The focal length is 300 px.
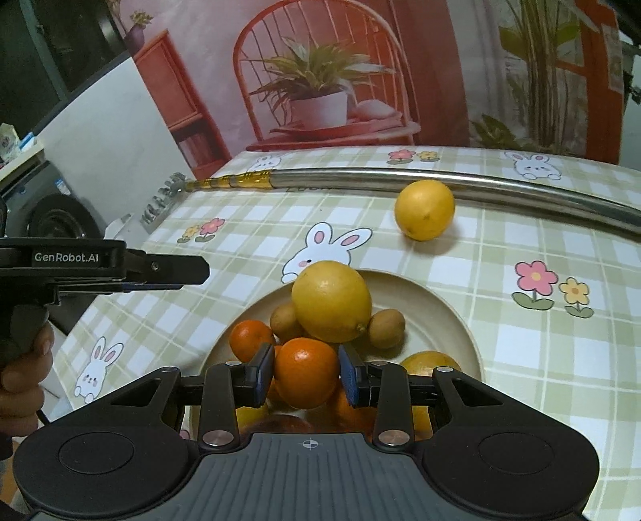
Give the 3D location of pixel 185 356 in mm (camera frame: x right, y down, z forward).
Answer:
(-118, 74, 266)

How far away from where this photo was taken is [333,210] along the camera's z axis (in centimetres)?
35.1

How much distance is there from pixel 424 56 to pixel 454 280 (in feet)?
1.62

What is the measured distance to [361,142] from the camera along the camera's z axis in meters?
0.65

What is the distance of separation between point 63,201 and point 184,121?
0.83 metres

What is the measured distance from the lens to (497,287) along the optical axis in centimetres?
20.8

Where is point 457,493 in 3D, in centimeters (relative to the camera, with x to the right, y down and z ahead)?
(2.6, 3.7, 3.7)

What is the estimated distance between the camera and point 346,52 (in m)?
0.48

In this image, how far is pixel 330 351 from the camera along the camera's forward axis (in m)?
0.14

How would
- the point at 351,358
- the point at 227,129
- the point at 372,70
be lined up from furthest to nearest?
the point at 227,129, the point at 372,70, the point at 351,358

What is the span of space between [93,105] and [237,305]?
1.36 metres

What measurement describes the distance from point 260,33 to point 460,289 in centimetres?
66.3

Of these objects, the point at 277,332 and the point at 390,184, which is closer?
the point at 277,332

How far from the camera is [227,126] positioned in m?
0.73

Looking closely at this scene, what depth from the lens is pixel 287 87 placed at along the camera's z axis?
1.950 feet

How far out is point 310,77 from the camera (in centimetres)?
55.6

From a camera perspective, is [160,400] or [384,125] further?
[384,125]

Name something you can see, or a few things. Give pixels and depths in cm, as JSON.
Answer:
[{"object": "loose yellow lemon", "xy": [424, 209], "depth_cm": 23.8}, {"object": "orange mandarin", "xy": [305, 372], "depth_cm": 12.6}, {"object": "big lemon", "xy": [331, 301], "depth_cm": 19.0}, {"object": "beige plate", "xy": [452, 321], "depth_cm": 17.8}]
